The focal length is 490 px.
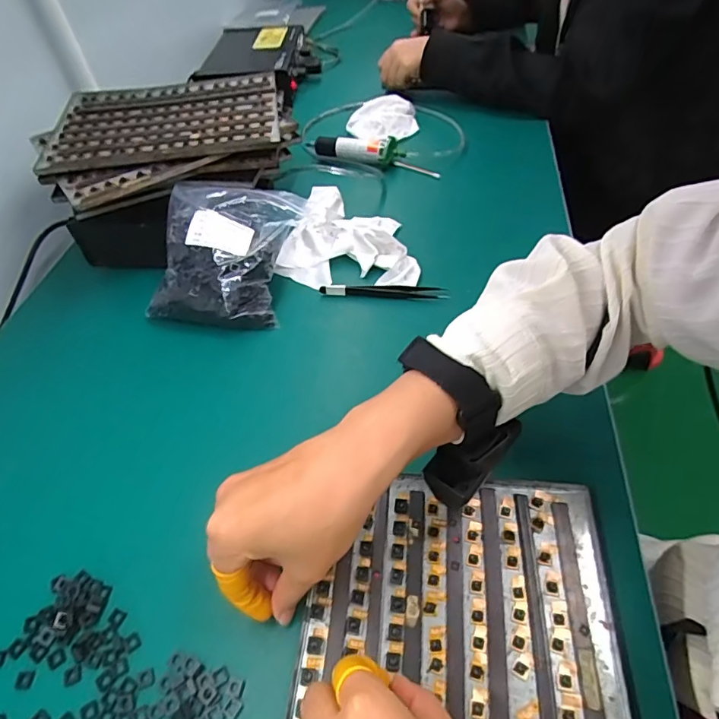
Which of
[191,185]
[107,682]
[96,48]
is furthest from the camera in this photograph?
[96,48]

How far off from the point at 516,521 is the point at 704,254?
7.64 inches

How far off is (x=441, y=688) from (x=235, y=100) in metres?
0.61

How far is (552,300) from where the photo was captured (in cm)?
28.3

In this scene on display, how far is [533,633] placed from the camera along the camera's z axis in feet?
0.93

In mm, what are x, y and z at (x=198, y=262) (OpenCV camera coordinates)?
(-151, -91, 458)

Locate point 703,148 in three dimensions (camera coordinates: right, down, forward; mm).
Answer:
(653, -400, 923)

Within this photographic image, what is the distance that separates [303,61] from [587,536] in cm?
82.9

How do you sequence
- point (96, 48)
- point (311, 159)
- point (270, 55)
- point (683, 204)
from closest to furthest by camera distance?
point (683, 204) → point (311, 159) → point (270, 55) → point (96, 48)

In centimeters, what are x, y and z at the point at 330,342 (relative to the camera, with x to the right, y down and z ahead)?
(-2.6, -1.6, 45.0)

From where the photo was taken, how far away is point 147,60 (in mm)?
1563

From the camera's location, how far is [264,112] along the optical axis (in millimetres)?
551

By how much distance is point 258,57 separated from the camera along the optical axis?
0.85 metres

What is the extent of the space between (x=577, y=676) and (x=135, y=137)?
609 mm

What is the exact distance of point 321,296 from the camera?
0.49 meters

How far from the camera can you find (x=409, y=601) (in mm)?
300

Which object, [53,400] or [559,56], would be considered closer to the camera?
[53,400]

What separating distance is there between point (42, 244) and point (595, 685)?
0.68 metres

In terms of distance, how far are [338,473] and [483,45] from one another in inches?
27.31

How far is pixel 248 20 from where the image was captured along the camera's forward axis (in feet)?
3.86

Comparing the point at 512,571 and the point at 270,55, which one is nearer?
the point at 512,571

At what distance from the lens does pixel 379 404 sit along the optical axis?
0.878 feet

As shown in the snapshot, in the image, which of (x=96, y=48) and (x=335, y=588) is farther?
(x=96, y=48)
